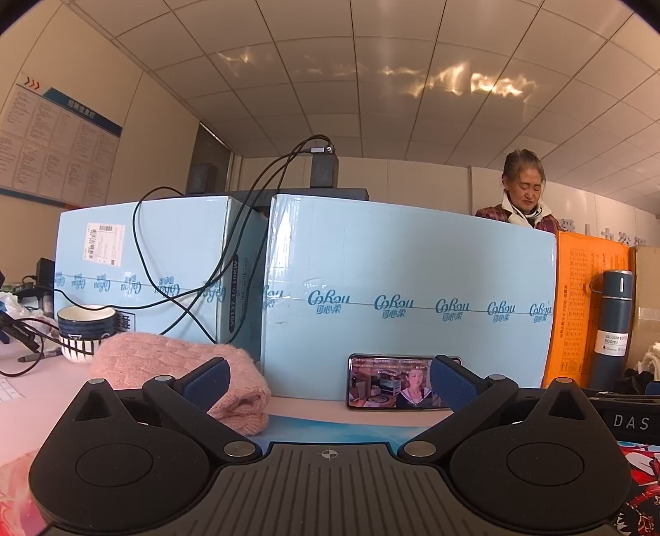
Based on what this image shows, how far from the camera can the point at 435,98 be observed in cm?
240.7

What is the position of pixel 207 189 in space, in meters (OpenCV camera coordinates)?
(-0.238, -0.183, 0.538)

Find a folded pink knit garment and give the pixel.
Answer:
(177, 370)

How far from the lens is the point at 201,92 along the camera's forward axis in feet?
8.153

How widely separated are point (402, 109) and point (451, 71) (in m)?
0.822

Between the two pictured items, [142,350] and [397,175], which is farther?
[397,175]

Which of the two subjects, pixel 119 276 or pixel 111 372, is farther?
pixel 119 276

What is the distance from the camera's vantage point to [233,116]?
305.2 cm

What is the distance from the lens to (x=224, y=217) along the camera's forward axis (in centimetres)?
41.2

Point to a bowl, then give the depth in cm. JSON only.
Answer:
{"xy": [84, 330], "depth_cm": 35.9}

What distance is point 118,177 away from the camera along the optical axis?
2.017 metres

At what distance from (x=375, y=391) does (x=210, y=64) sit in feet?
9.385

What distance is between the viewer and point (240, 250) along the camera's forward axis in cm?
45.8

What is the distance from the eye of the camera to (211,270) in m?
0.415

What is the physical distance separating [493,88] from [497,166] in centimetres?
185.0

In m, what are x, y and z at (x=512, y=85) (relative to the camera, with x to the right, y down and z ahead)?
(1.555, -1.707, 1.895)

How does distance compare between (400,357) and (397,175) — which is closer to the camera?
(400,357)

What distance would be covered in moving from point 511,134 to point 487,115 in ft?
1.620

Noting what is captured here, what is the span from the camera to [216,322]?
0.416 meters
